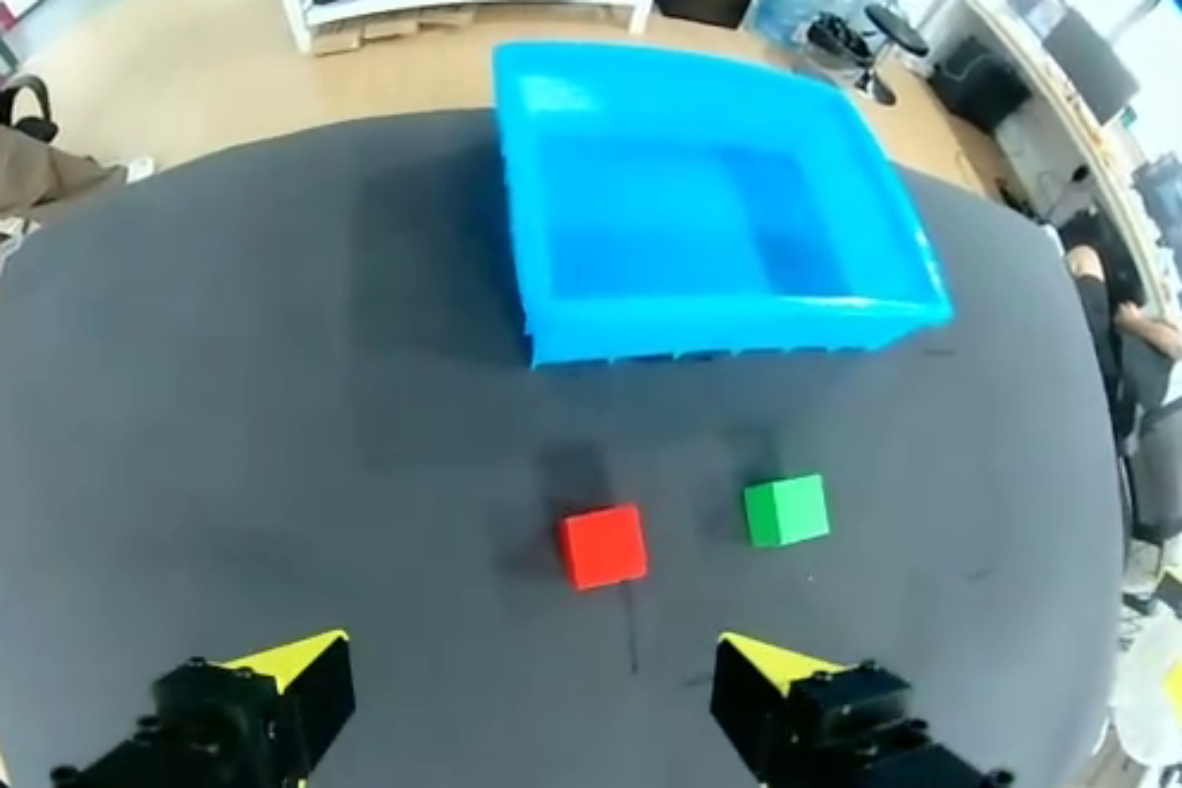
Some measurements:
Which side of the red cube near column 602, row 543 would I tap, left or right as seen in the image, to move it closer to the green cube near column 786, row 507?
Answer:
Left
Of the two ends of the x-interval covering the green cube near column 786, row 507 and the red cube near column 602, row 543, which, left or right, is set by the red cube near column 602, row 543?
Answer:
Left
